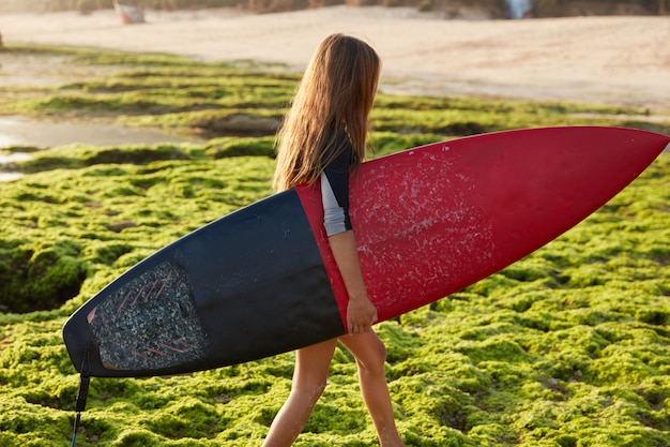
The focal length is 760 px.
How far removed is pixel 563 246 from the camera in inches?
289

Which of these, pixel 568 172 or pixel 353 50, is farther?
pixel 568 172

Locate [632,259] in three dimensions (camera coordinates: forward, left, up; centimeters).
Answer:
(699, -274, -34)

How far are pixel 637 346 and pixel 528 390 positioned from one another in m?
1.01

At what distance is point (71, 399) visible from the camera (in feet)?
13.5

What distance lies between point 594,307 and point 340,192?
3455mm

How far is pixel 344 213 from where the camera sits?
9.87 ft

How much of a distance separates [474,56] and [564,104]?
37.5 feet

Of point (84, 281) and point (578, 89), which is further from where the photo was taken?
point (578, 89)

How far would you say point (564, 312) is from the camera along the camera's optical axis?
5629mm

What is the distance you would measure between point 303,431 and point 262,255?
1.17m

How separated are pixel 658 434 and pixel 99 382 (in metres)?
3.04

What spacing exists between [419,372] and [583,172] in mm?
1673

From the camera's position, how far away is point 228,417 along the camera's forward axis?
4008 millimetres

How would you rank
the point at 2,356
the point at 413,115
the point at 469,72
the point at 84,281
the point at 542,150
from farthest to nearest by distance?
1. the point at 469,72
2. the point at 413,115
3. the point at 84,281
4. the point at 2,356
5. the point at 542,150

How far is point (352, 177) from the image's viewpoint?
3.29 metres

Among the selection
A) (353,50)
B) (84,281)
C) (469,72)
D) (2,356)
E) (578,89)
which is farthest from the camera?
(469,72)

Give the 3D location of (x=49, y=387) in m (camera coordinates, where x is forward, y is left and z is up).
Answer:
(4.18, 1.57, -0.90)

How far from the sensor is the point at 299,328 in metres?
3.24

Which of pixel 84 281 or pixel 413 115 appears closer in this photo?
pixel 84 281

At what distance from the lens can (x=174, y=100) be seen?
1889 cm

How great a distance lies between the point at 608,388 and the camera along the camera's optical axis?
443 centimetres

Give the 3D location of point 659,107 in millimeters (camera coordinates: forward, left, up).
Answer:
(18906, -8088, 2878)
